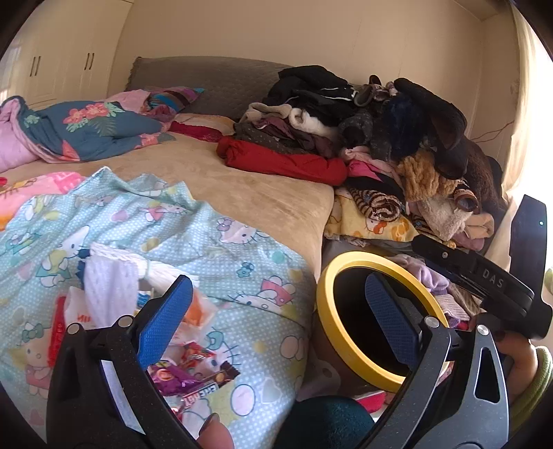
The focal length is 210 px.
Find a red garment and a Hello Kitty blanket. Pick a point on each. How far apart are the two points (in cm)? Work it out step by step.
Red garment: pixel (283, 161), depth ≈ 78.1 cm
Hello Kitty blanket: pixel (242, 249), depth ≈ 33.9 cm
Offset in the image plane ≈ 28.1 cm
Depth offset = 78.1 - 33.9 = 44.2 cm
Distance = √(offset in the image plane² + depth offset²) = √(28.1² + 44.2²) = 52.4 cm
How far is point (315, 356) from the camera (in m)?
0.260
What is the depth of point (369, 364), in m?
0.169
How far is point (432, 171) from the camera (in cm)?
64.6
